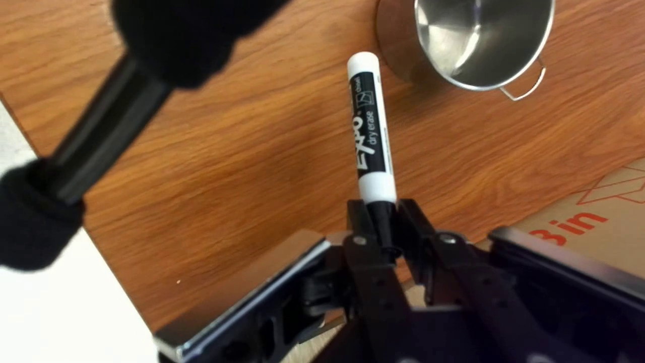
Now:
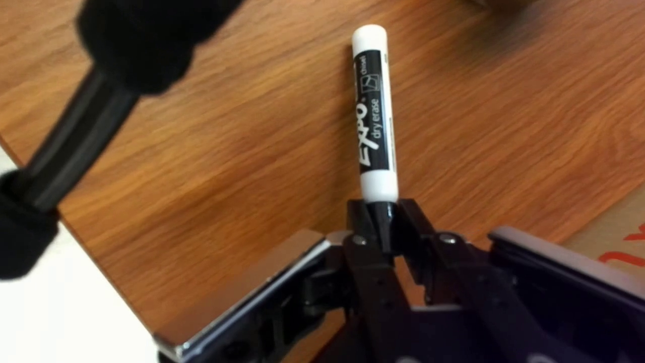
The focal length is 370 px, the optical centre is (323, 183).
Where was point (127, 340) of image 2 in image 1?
[104, 290]
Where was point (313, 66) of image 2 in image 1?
[269, 109]
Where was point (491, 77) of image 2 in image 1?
[406, 132]
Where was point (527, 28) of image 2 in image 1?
[439, 99]
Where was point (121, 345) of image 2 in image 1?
[99, 293]
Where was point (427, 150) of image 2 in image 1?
[348, 180]
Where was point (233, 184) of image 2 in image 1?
[197, 188]
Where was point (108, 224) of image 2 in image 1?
[100, 206]
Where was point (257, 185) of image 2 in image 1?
[216, 191]
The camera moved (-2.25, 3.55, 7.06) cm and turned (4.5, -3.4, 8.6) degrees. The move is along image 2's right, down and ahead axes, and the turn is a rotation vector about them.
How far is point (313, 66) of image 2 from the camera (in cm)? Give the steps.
In image 1: (269, 109)
Lens distortion: small
Without the rotation = (269, 109) rotated by (-4.5, 3.4, -8.6) degrees = (284, 146)
Disparity in y = 146 - 66 = 80 px
Pixels from centre = 146 - 183 = -37 px
Depth = (focal length * move down - pixels from centre * move ahead) / disparity = (370 * 3.55 - (-37) * 7.06) / 80 = (1313.5 - (-261.22)) / 80 = 1574.72 / 80 = 19.7 cm
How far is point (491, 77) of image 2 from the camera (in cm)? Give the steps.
In image 1: (406, 132)
Lens distortion: small
Without the rotation = (406, 132) rotated by (-4.5, 3.4, -8.6) degrees = (422, 147)
Disparity in y = 147 - 77 = 70 px
Pixels from centre = 147 - 183 = -36 px
Depth = (focal length * move down - pixels from centre * move ahead) / disparity = (370 * 3.55 - (-36) * 7.06) / 70 = (1313.5 - (-254.16)) / 70 = 1567.66 / 70 = 22.4 cm
